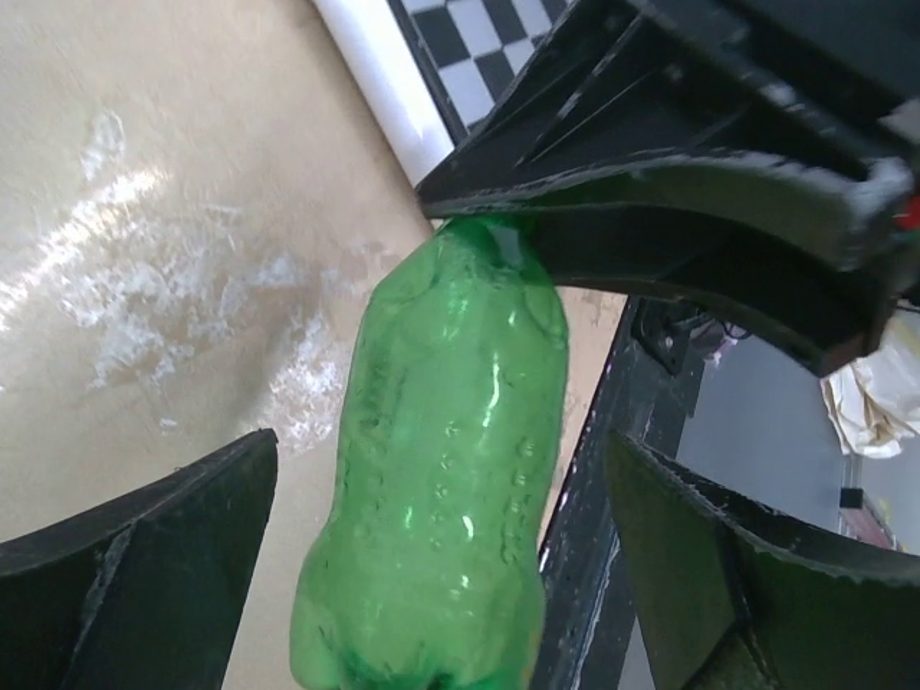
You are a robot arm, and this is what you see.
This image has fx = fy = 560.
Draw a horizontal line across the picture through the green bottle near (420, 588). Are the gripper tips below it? No.
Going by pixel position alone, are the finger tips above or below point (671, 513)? Above.
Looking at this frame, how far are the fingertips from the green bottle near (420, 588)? Approximately 40 mm.
